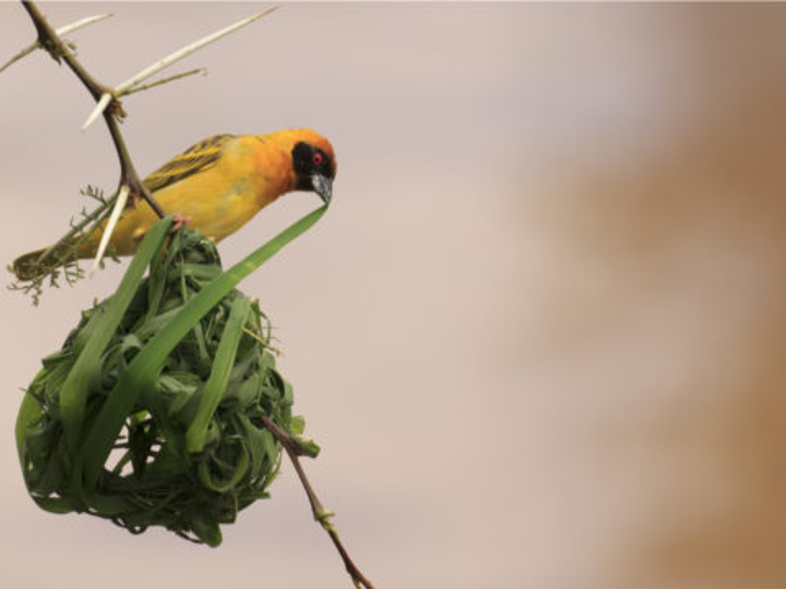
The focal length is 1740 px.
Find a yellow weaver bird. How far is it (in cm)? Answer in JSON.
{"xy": [213, 188], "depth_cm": 70.7}
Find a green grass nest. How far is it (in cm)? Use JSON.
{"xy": [161, 398], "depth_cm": 59.6}
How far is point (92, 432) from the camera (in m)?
0.60
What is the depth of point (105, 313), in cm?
60.4
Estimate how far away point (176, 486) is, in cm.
62.1
